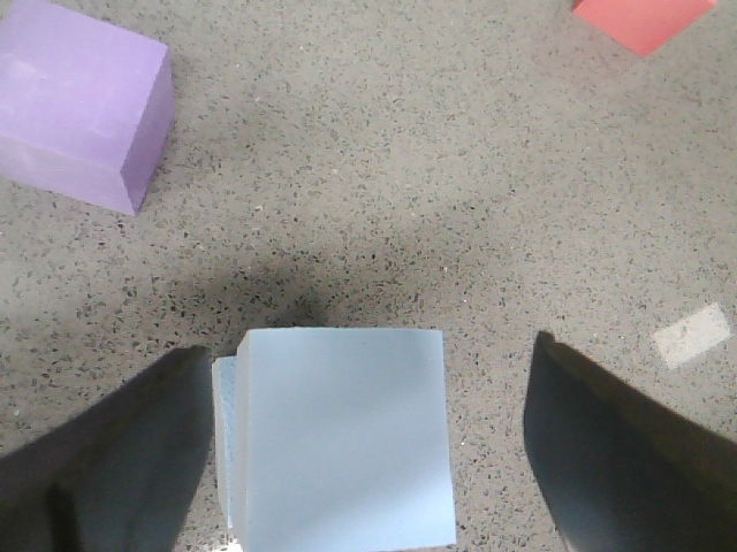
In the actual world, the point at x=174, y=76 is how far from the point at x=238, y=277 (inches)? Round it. 4 in
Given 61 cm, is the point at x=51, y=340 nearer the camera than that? Yes
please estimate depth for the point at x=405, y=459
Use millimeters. 163 mm
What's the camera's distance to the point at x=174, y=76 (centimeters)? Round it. 30 cm
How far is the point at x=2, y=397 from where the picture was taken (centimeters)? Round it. 24 cm
